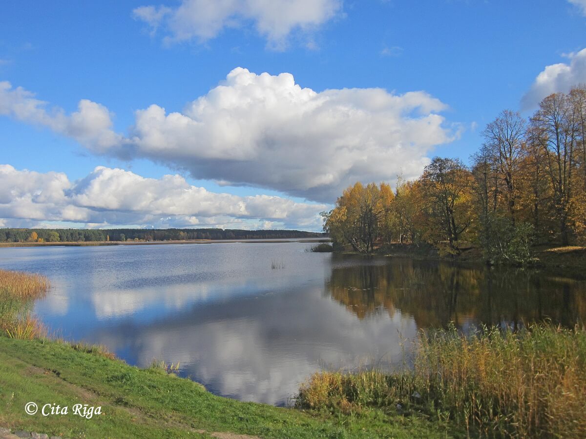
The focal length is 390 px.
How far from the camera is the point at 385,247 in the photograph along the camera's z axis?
70.2m

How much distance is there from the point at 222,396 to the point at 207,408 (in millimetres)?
2049

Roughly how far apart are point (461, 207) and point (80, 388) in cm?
4615

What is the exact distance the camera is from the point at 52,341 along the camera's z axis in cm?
1393

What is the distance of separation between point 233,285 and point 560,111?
1288 inches

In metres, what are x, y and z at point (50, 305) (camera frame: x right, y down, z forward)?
(-15.35, 5.44, 24.80)

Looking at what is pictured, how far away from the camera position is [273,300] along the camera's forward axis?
2522 cm

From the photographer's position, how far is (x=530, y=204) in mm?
38312

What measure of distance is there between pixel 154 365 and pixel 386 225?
62998 mm

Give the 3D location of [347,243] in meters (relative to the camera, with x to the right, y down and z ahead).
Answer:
(10.90, 4.79, 77.88)

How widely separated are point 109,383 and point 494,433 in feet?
27.2

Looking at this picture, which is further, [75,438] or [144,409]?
[144,409]

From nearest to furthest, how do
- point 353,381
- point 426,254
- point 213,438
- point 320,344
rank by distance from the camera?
point 213,438
point 353,381
point 320,344
point 426,254

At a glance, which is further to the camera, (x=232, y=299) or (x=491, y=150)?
(x=491, y=150)

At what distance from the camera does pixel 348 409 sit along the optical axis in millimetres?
8656

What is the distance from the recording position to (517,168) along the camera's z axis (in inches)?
1674

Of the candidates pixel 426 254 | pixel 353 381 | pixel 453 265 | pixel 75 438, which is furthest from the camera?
pixel 426 254

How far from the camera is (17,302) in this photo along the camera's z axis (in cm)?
2169

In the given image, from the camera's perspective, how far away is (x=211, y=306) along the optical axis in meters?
23.7

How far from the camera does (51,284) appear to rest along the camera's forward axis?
111 feet

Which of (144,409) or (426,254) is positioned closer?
(144,409)

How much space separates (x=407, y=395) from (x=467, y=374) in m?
1.50

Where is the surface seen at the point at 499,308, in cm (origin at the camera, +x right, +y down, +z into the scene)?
(1066, 460, 2028)
